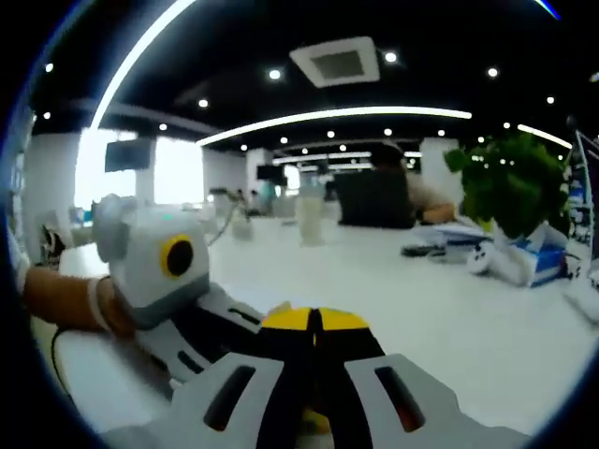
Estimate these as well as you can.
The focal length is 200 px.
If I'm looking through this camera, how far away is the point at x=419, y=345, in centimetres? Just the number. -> 14
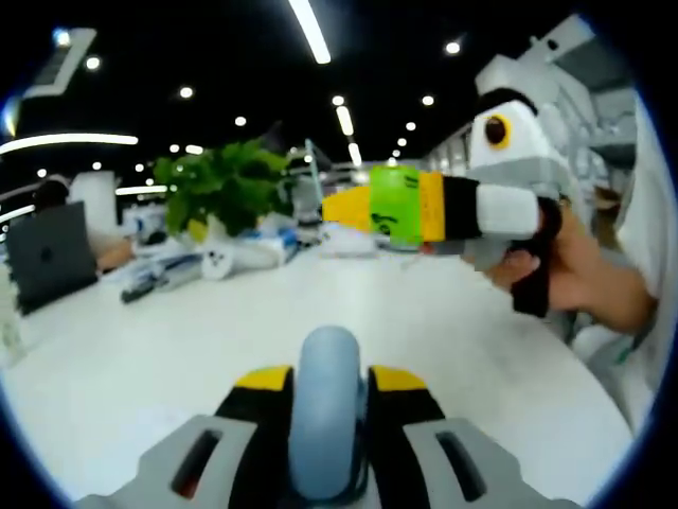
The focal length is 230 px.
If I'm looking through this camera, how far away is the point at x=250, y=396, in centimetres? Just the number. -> 8
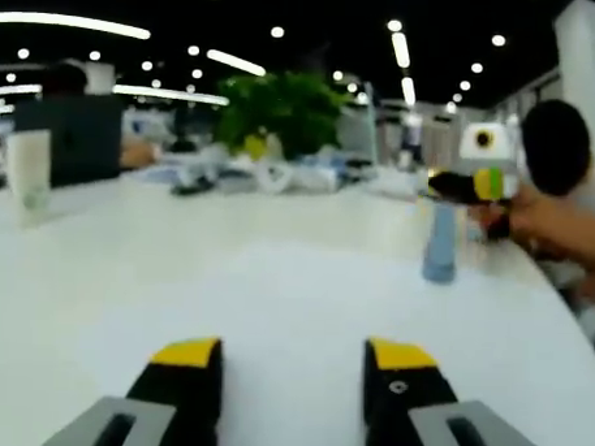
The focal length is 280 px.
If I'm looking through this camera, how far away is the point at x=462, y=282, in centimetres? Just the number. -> 21
